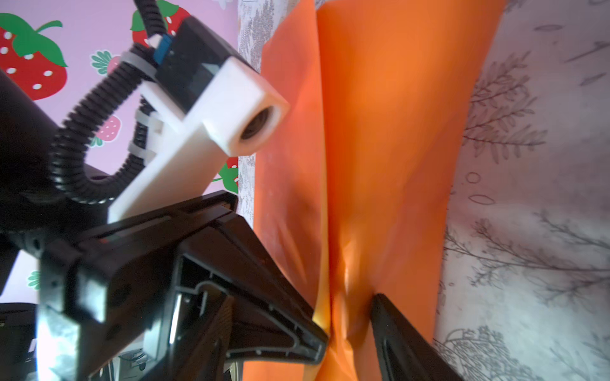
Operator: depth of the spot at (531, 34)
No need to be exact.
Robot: 4 in.
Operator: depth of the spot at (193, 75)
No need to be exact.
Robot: 3 in.
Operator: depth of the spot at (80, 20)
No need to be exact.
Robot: 20 in.
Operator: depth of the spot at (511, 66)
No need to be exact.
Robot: 4 in.
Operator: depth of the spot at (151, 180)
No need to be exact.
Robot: 3 in.
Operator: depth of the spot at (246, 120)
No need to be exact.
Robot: 3 in.
